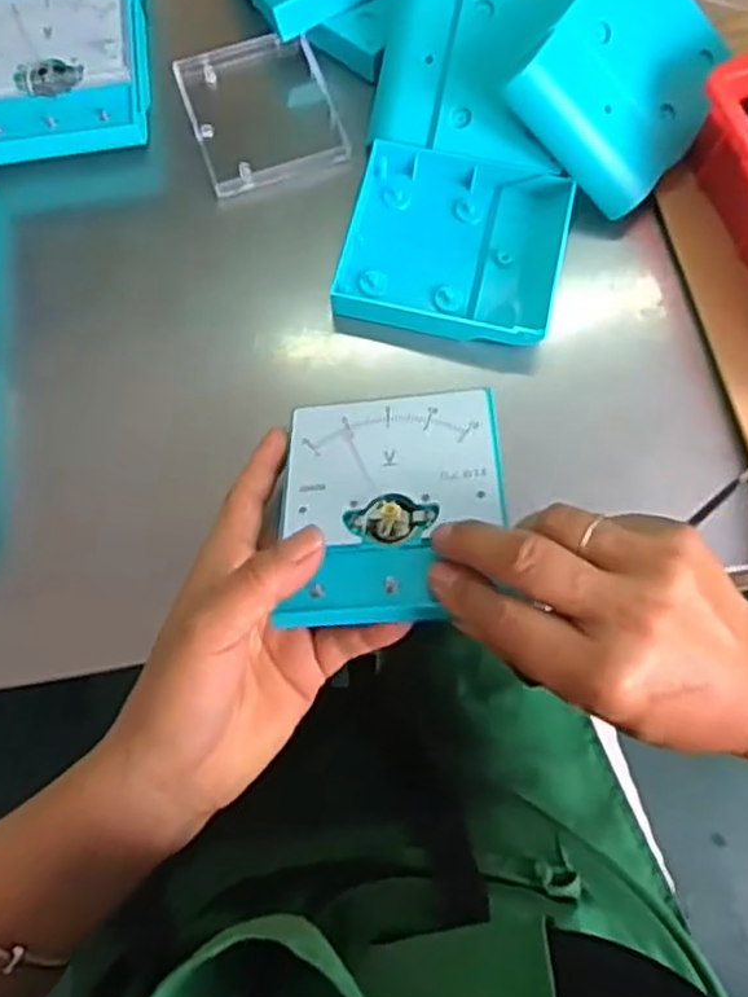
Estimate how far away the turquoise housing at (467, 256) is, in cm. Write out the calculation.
Edge pixels: (348, 227), (559, 270)
Real span ≈ 12.0 cm
Span in pixels = sqrt((559 - 348)^2 + (270 - 227)^2) = 215 px
Focal length ≈ 820 px
Depth = focal length * real span / span in pixels = 820 * 12.0 / 215 = 45.8 cm
